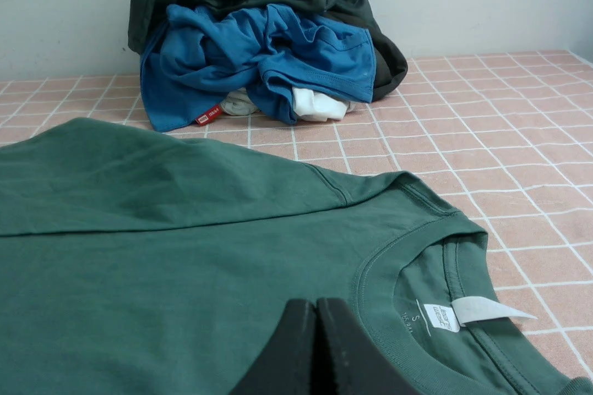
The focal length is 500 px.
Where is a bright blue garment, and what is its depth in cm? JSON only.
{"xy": [268, 50], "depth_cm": 55.6}
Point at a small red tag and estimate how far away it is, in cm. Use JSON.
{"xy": [207, 118], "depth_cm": 57.6}
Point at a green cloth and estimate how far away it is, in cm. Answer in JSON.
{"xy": [133, 240], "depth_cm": 40.2}
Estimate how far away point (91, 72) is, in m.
0.738
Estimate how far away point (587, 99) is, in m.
0.614
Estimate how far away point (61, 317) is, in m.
0.333
